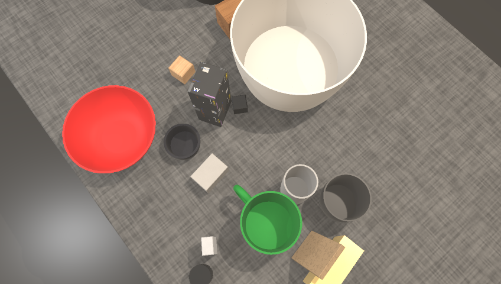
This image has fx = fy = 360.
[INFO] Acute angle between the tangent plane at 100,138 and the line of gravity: 85°
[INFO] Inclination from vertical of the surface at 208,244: 90°
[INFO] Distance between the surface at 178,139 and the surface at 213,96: 0.13 metres
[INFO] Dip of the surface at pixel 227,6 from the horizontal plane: 0°
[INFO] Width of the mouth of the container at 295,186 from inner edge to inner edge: 0.04 metres
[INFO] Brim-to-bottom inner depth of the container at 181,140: 0.02 metres
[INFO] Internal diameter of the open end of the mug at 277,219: 0.08 metres
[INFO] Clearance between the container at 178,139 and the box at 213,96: 0.02 metres
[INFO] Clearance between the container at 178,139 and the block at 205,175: 0.02 metres
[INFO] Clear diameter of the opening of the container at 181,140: 0.05 metres
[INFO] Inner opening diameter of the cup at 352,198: 0.06 metres
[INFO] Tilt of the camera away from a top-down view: 17°
